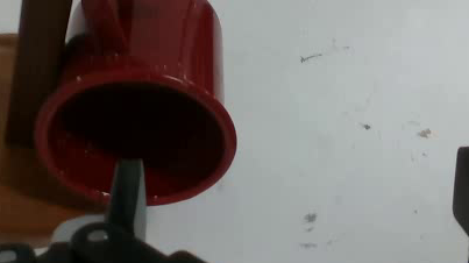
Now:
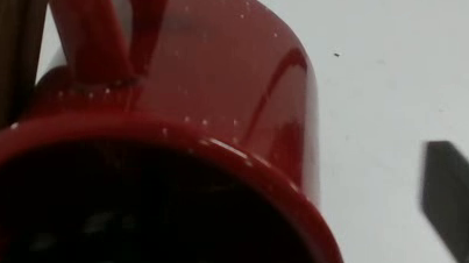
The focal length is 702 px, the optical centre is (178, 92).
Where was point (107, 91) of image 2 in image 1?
[116, 55]
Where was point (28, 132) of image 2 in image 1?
[85, 81]
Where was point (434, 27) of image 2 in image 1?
out of view
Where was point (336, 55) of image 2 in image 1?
out of view
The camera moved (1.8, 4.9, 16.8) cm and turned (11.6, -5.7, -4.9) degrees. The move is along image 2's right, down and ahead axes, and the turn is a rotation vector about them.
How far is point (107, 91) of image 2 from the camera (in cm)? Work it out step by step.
In image 1: (116, 55)
Lens distortion: small
Without the rotation = (116, 55) rotated by (-11.6, 5.7, 4.9) degrees = (183, 196)
Disparity in y = 196 − 91 = 105 px
Pixels from centre = 196 − 92 = 104 px
Depth = (focal length × move down − pixels from centre × move ahead) ÷ disparity = (702 × 4.9 − 104 × 16.8) ÷ 105 = (3439.8 − 1747.2) ÷ 105 = 1692.6 ÷ 105 = 16.1 cm
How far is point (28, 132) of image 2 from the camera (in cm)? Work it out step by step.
In image 1: (85, 81)
Lens distortion: small
Without the rotation = (85, 81) rotated by (-11.6, 5.7, 4.9) degrees = (150, 219)
Disparity in x = 150 − 28 = 122 px
Pixels from centre = 150 − 178 = -28 px
Depth = (focal length × move right − pixels from centre × move ahead) ÷ disparity = (702 × 1.8 − (-28) × 16.8) ÷ 122 = (1263.6 − (-470.4)) ÷ 122 = 1734 ÷ 122 = 14.2 cm
